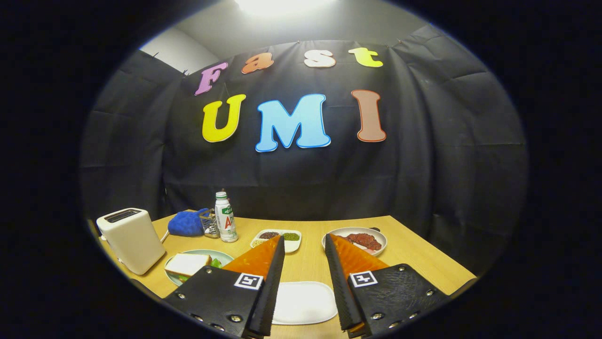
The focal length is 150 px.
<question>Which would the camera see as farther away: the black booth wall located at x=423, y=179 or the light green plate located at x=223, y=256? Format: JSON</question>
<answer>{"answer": "black booth wall"}</answer>
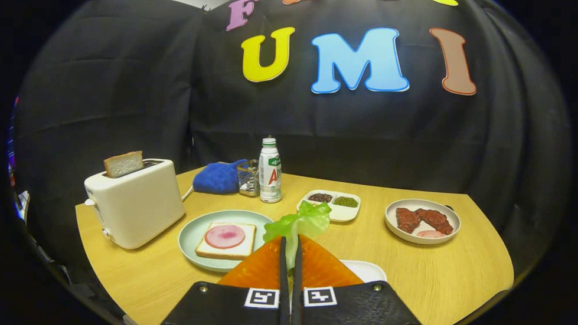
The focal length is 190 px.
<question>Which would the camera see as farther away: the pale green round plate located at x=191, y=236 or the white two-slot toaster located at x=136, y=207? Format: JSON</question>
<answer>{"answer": "pale green round plate"}</answer>
